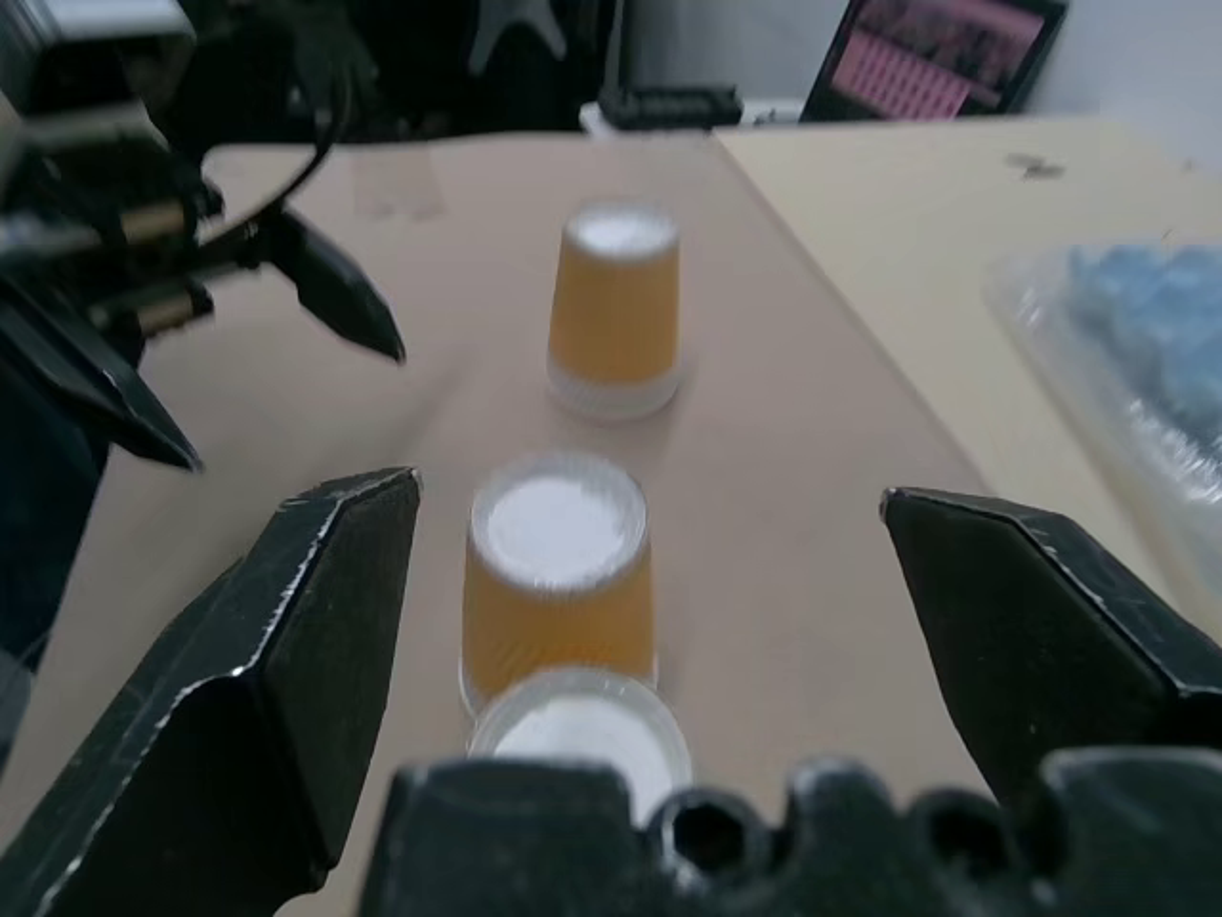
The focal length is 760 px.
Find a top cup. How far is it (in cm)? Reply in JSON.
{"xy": [613, 348], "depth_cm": 34.5}
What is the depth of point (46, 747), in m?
0.243
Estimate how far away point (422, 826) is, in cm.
4.6
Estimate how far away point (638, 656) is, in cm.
23.6
